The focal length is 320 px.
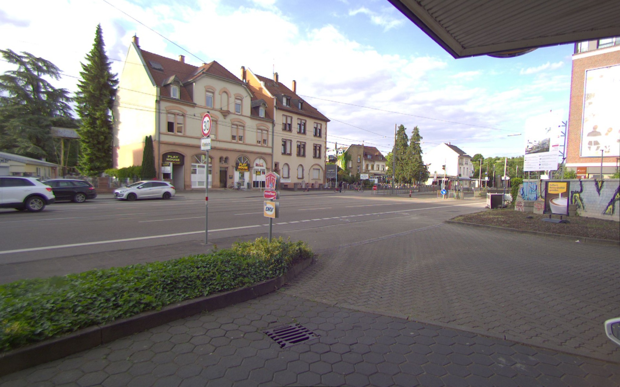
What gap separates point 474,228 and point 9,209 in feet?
64.7

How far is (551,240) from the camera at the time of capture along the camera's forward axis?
871 centimetres

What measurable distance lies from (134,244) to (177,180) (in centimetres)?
2993

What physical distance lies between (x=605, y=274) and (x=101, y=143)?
47.4m

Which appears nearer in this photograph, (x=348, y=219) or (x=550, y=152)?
(x=348, y=219)

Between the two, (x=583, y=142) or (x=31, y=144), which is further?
(x=31, y=144)

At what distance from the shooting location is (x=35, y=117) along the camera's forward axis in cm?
6090

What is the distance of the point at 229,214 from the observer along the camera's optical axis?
14.7 metres

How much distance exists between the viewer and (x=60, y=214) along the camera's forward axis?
1285cm

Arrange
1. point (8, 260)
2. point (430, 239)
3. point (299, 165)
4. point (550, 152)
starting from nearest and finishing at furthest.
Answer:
point (8, 260)
point (430, 239)
point (550, 152)
point (299, 165)

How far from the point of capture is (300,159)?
49296mm

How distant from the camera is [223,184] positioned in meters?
39.2

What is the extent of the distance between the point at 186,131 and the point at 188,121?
1204 millimetres

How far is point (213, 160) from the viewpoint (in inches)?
1486

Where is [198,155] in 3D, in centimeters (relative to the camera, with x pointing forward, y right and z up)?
(3665, -1317, 448)

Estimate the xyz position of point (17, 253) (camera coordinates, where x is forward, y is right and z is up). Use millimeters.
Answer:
(7032, -6526, -1239)

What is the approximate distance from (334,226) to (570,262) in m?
7.34

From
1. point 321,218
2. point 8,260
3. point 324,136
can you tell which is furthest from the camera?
point 324,136

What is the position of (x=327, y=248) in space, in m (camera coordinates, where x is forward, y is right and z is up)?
(8.23, 0.39, -1.31)

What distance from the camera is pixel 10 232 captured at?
9254mm

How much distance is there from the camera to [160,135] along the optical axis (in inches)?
1295

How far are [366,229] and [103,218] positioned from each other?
32.9ft
